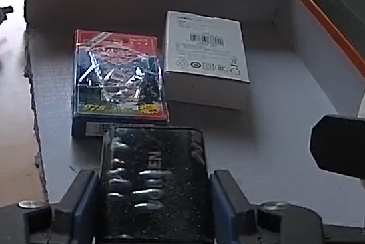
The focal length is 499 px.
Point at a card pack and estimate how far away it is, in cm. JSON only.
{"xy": [117, 74], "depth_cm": 32.6}
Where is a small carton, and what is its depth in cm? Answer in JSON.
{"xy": [203, 57], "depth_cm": 34.3}
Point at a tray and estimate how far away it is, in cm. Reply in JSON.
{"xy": [323, 26], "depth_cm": 38.1}
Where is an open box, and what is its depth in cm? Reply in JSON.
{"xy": [290, 140], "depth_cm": 33.2}
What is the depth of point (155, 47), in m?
0.354
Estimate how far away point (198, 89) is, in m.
0.334
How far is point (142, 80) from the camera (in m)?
0.323
